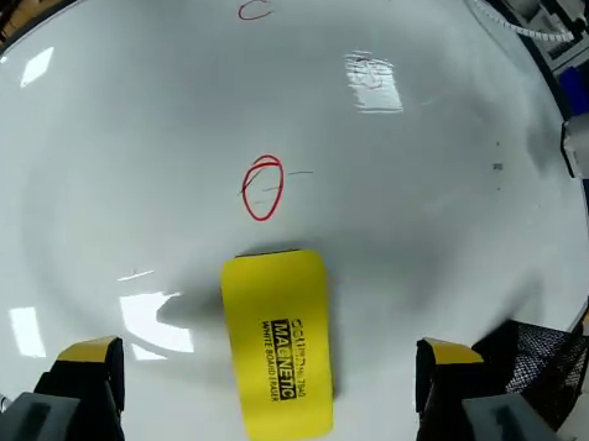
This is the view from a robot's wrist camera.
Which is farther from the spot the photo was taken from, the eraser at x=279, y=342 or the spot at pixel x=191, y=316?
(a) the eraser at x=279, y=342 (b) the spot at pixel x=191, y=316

(b) the spot at pixel x=191, y=316

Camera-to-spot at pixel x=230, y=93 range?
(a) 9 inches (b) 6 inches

(b) 6 inches

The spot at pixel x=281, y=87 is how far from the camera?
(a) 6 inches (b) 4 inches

(a) 6 inches

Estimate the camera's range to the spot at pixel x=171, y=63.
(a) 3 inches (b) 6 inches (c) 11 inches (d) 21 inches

(b) 6 inches

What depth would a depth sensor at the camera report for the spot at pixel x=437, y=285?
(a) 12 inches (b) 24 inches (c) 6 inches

(c) 6 inches

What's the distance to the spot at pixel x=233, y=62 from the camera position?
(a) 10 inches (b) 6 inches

(b) 6 inches

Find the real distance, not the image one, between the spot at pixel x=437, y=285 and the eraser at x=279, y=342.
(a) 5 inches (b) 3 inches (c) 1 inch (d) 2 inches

(a) 5 inches

